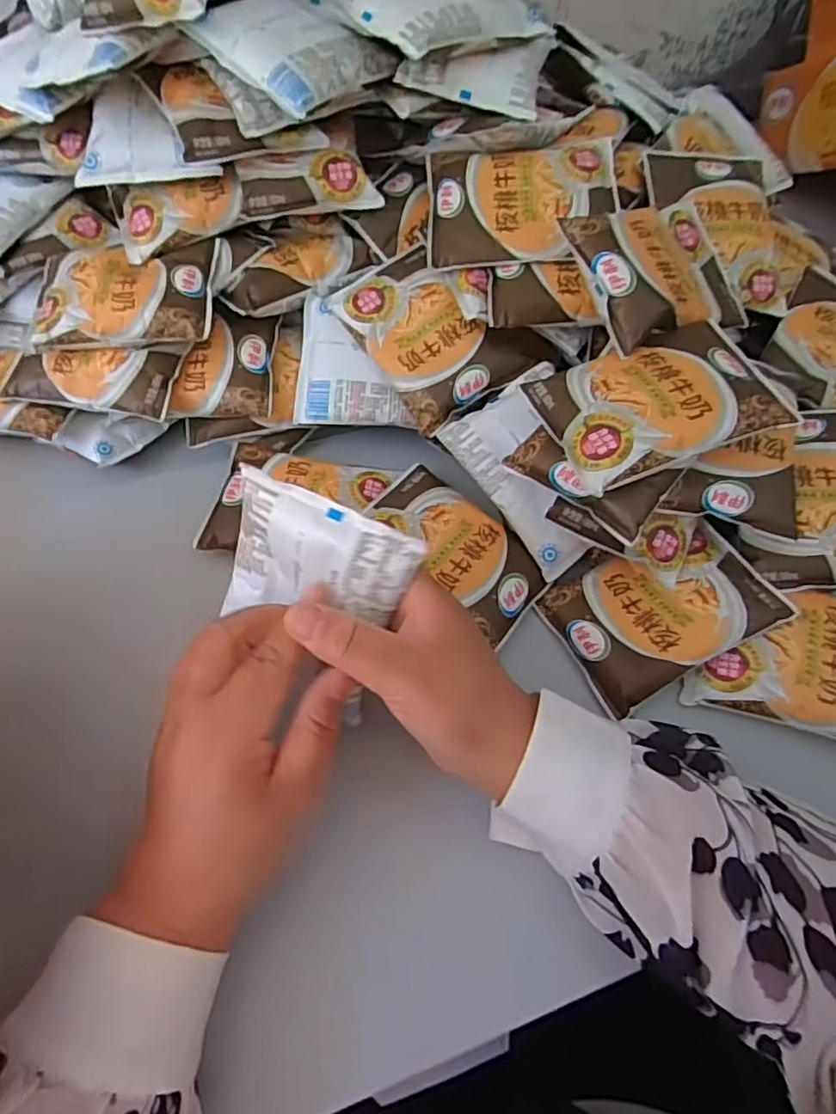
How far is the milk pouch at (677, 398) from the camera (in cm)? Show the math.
Opposite edges: (557, 444), (756, 366)
Actual span ≈ 12.9 cm
Span in the image = √((756 - 557)² + (444 - 366)²) = 214 px
Focal length ≈ 630 px
Distance = focal length · actual span / span in the image = 630 · 12.9 / 214 = 38.0 cm
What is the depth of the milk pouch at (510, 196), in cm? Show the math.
Opposite edges: (428, 214), (617, 198)
Actual span ≈ 13.1 cm
Span in the image = √((617 - 428)² + (214 - 198)²) = 190 px
Distance = focal length · actual span / span in the image = 630 · 13.1 / 190 = 43.4 cm
